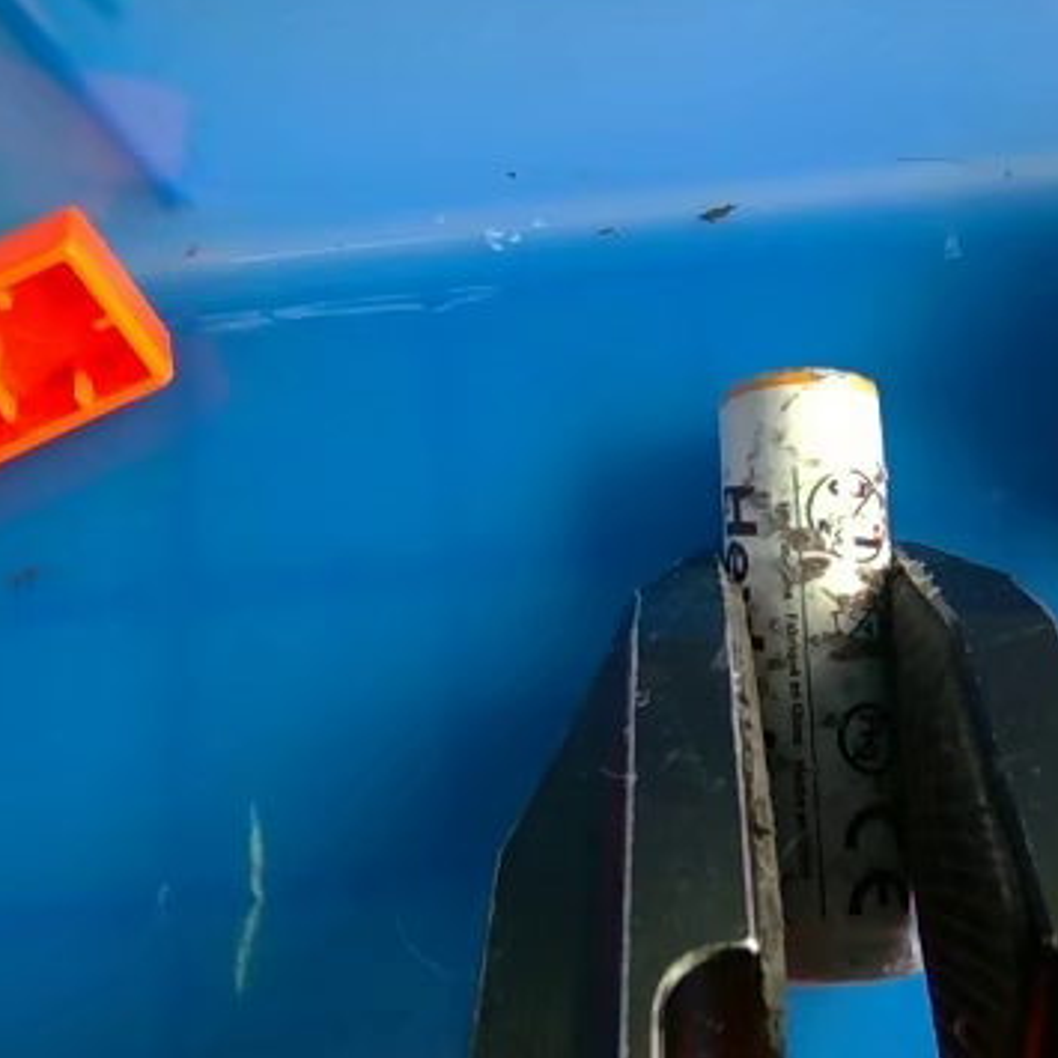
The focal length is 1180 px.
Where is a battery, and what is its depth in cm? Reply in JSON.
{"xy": [803, 442], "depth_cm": 9.7}
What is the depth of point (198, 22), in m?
0.10
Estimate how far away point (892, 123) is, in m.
0.11
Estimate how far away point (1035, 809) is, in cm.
6.5
